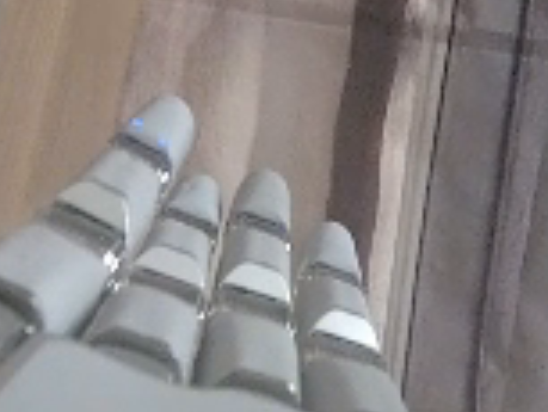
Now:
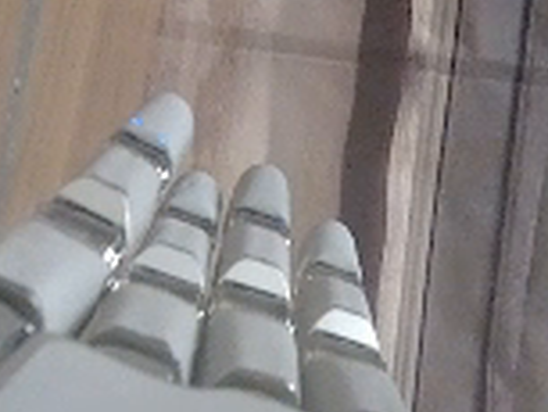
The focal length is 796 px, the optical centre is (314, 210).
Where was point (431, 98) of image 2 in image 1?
[428, 68]
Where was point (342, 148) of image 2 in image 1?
[334, 117]
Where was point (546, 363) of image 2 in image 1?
[540, 345]
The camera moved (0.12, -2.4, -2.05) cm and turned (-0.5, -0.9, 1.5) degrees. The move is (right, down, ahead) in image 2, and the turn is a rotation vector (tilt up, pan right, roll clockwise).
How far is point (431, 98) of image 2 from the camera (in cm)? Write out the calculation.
Same point in image 1: (428, 68)
Lens distortion: small, but non-square pixels can throw off triangulation
Depth: about 56.8 cm
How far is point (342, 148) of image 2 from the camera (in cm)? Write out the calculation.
Same point in image 1: (334, 117)
Lens distortion: small, but non-square pixels can throw off triangulation
Depth: about 57.0 cm
